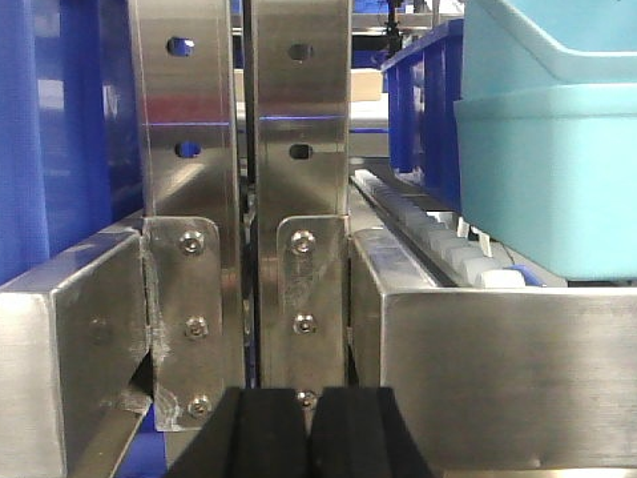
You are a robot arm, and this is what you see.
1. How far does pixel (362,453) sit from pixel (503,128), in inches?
That's roughly 12.3 inches.
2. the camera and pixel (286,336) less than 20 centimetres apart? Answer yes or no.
No
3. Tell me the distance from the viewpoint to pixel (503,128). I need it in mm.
The camera is 376 millimetres from pixel (503,128).
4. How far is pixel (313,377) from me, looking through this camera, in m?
It's about 0.365 metres away.
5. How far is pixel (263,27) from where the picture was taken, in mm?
The camera is 306 millimetres from pixel (263,27).
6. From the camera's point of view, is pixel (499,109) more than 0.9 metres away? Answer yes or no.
No
